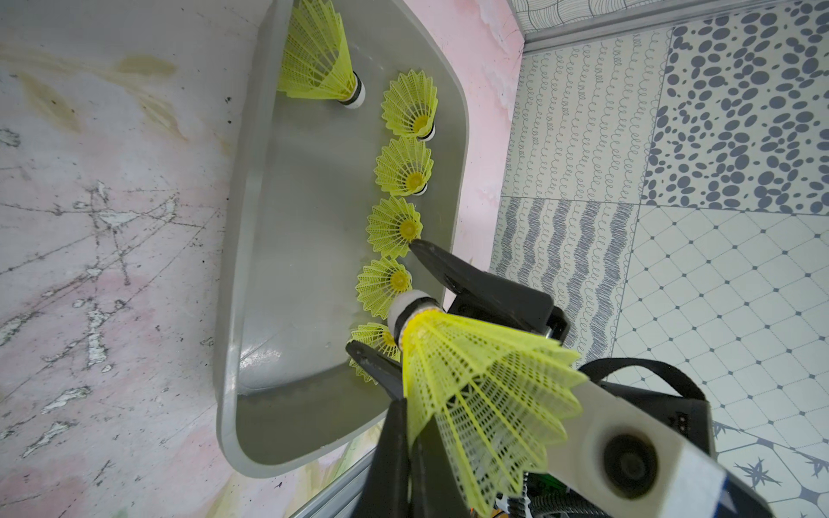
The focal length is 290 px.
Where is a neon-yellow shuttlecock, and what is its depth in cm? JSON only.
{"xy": [410, 105], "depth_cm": 32.0}
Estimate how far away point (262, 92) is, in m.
0.160
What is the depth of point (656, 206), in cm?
56.8
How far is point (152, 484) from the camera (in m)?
0.201
